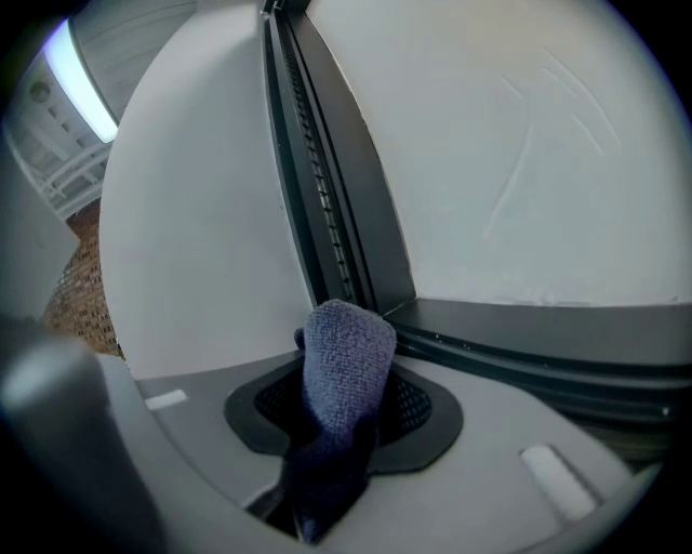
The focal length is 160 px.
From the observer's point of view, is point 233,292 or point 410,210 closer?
point 410,210

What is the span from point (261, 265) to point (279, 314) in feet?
0.226

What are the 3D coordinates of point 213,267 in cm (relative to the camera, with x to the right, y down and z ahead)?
(-16.6, -0.7, 17.2)

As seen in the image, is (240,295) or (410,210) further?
(240,295)

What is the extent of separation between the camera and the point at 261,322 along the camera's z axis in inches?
7.76

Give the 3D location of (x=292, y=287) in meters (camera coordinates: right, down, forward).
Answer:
(-0.072, 0.019, 0.213)

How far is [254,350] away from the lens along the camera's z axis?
7.58 inches

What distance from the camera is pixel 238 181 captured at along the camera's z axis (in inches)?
7.11

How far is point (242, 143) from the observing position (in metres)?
0.178

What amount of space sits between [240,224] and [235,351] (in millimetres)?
167

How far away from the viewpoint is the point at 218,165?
166 mm

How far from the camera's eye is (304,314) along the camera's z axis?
0.219 meters

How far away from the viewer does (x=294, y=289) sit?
21.4 centimetres

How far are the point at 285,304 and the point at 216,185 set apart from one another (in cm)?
18.8

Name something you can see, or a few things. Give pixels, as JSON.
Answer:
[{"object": "blue cloth", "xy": [344, 363]}]

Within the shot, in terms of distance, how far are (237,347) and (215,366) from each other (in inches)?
1.68

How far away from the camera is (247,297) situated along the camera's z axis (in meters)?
0.190
